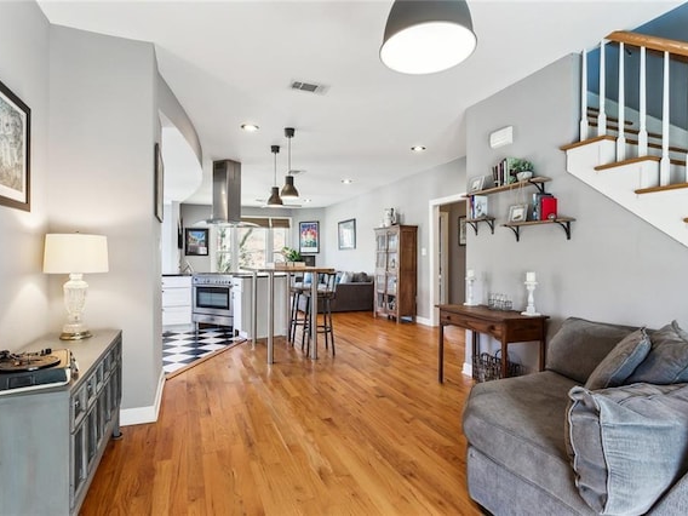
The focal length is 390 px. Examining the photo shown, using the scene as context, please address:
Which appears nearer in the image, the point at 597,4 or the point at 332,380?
the point at 597,4

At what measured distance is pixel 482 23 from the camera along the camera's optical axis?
8.22 feet

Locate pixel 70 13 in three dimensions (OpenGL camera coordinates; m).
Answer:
(-1.67, 1.49, -2.39)

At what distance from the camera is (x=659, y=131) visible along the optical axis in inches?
122

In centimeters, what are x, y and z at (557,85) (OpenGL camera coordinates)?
(162, 130, -299)

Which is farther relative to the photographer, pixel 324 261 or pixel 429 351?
pixel 324 261

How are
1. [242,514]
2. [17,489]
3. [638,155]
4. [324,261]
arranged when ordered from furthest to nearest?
[324,261], [638,155], [242,514], [17,489]

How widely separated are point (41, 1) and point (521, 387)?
11.4ft

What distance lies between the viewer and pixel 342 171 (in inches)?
268

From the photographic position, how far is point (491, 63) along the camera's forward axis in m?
3.01

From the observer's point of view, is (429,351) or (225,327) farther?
(225,327)

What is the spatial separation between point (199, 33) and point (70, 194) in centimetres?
136

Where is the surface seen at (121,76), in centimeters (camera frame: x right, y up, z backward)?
(-151, 123, -266)

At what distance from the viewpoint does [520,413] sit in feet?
5.87

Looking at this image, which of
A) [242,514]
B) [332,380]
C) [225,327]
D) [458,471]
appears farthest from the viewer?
[225,327]

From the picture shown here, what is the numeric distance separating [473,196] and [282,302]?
10.0 feet

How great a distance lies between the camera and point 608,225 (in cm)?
267

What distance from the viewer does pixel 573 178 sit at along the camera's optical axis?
2.89 meters

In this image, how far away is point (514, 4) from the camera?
2330 mm

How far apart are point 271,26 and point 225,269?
884cm

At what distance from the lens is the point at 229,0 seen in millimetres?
2268

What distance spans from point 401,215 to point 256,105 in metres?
4.19

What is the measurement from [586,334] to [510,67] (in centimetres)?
207
